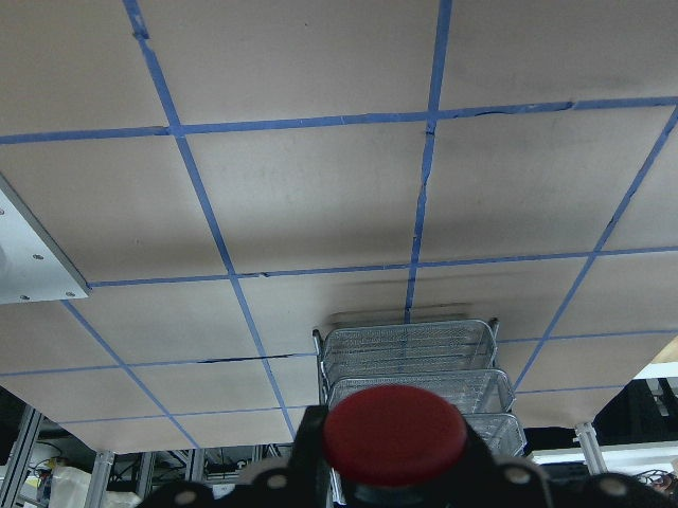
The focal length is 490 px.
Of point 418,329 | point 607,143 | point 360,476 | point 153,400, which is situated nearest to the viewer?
point 360,476

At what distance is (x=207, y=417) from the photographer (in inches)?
41.50

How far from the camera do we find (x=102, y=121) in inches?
17.76

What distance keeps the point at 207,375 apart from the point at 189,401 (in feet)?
0.447

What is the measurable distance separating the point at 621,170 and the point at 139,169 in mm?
509

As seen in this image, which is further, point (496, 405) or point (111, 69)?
point (496, 405)

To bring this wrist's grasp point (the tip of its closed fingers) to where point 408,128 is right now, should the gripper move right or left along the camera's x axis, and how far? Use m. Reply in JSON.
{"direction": "right", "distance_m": 0.052}

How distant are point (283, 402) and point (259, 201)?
1.936 ft

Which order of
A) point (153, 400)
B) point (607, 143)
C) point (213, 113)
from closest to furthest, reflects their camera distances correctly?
point (213, 113)
point (607, 143)
point (153, 400)

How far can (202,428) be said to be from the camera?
1101mm

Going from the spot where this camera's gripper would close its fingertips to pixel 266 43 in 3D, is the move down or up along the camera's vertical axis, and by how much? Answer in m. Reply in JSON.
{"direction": "up", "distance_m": 0.231}

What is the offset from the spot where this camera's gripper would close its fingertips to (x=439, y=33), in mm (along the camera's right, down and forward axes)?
(67, -239, 239)

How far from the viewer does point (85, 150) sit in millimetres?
476

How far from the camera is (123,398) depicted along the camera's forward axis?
95.1cm

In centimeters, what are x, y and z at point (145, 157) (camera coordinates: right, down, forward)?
(-19.5, -9.8, 48.7)

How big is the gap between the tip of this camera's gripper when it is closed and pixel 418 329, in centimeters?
61.5

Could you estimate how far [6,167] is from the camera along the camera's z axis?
0.488 m

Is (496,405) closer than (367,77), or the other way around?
(367,77)

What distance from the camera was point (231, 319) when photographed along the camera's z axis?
737 millimetres

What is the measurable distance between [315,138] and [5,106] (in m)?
0.276

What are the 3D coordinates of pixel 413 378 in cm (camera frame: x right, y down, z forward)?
(11.8, 20.2, 81.1)

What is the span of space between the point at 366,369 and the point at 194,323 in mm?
290

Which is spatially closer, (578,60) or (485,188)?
(578,60)

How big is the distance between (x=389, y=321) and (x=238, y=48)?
48.0 centimetres

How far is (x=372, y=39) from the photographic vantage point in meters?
0.401

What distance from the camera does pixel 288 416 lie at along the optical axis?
1071 millimetres

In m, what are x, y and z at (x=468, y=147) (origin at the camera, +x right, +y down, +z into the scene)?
(0.128, -0.110, 0.496)
